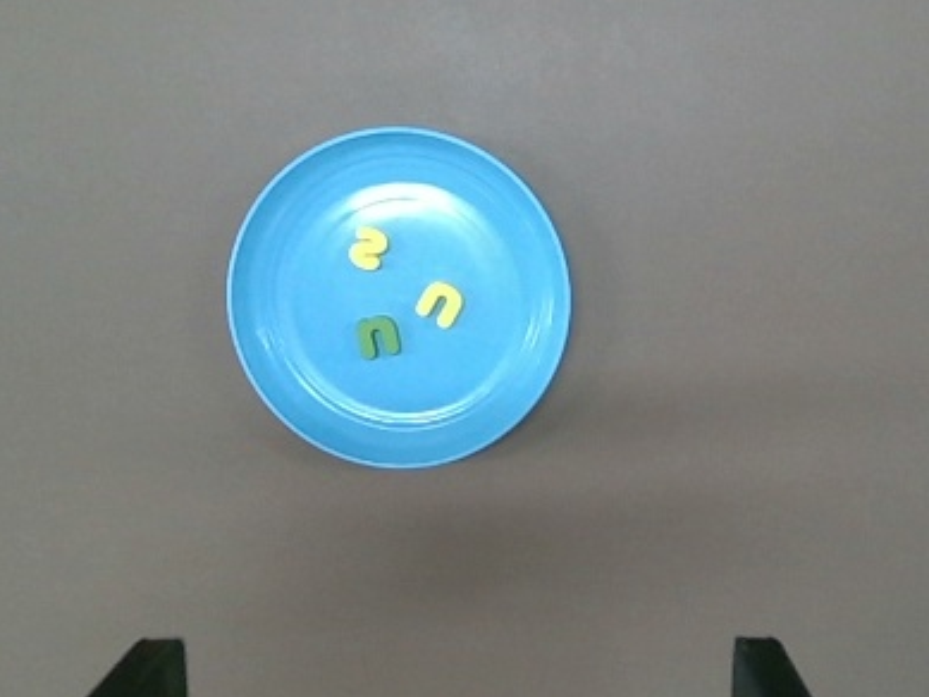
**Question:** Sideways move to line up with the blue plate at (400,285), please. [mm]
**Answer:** Left 62 millimetres.

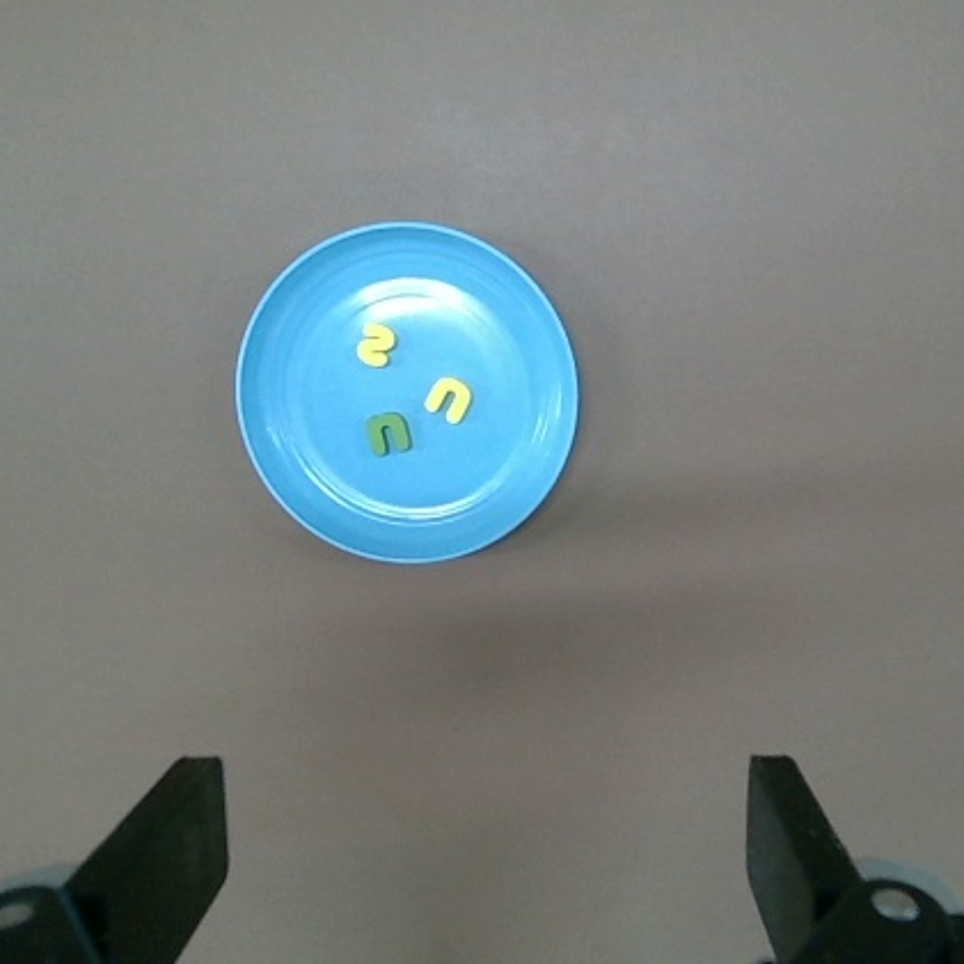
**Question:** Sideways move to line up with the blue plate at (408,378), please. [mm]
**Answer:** Left 71 millimetres.

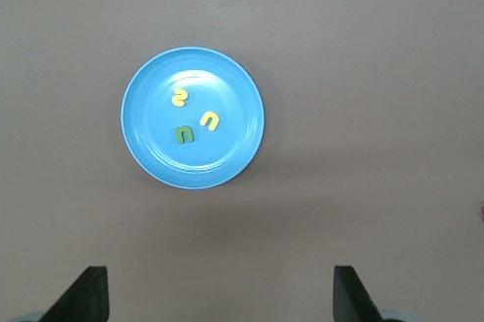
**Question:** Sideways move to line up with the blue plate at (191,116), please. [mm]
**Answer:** Left 68 millimetres.

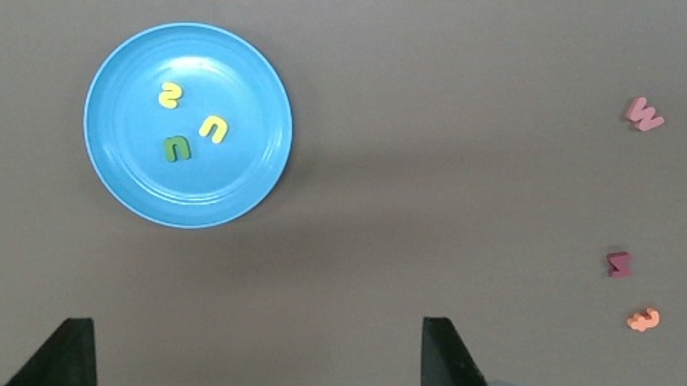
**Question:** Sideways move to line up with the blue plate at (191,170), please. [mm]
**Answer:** Left 93 millimetres.

